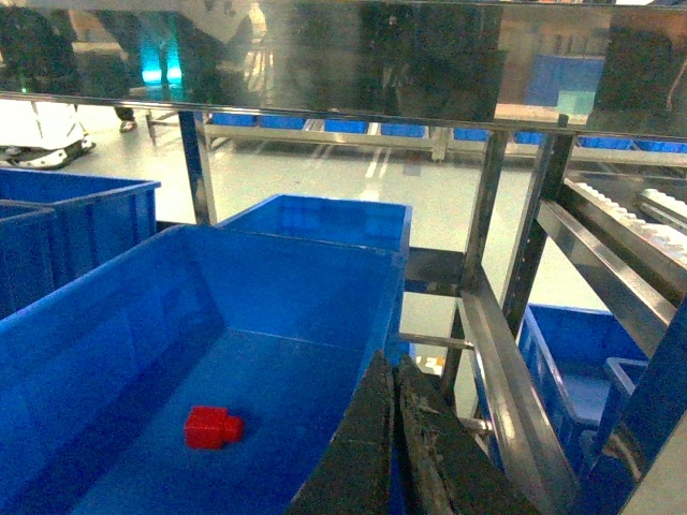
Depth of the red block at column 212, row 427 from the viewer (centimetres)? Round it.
About 45 cm.
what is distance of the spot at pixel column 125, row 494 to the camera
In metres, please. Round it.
About 0.41 m.
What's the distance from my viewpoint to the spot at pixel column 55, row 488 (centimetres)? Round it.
About 40 cm.
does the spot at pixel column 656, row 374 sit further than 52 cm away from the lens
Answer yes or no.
No.
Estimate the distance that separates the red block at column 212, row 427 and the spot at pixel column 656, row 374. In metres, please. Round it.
About 0.40 m.
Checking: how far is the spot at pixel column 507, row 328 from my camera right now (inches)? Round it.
About 28 in.
